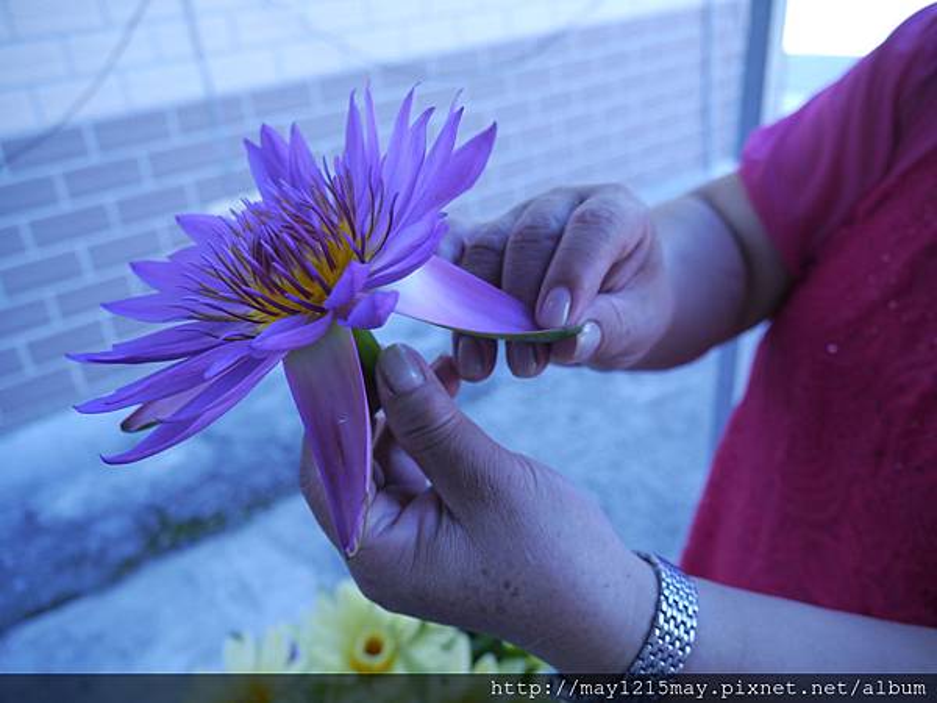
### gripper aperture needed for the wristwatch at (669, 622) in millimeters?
19mm

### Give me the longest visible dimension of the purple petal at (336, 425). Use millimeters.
76mm

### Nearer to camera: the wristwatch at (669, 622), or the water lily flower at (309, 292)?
the water lily flower

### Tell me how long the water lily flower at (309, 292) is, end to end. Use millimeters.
183mm

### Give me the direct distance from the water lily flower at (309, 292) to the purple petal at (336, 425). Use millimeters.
51mm

